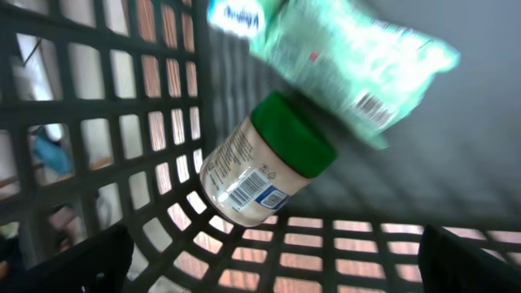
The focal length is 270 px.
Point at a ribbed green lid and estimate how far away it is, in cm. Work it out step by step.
Position in the image: (303, 147)
Endpoints: (260, 104), (323, 169)
Size in pixels = sqrt((323 - 260)^2 + (169 - 104)^2) = 91 px
Real size: about 6.2 cm
Depth = focal length * real size / size in pixels = 270 * 6.2 / 91 = 18.4 cm
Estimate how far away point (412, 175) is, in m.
0.212
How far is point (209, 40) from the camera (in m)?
0.221
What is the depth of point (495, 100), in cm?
19.0
